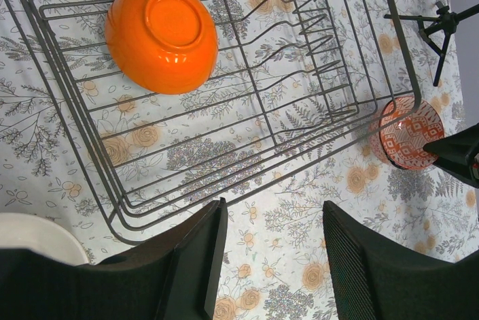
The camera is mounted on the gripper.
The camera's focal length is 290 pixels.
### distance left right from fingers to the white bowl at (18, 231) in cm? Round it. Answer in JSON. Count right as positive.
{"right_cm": -23}

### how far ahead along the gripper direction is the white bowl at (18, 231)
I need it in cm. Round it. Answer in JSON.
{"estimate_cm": 4}

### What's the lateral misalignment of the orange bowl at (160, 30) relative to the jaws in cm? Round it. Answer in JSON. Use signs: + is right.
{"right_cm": -11}

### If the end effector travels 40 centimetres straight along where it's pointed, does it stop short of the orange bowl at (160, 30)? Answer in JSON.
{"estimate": false}

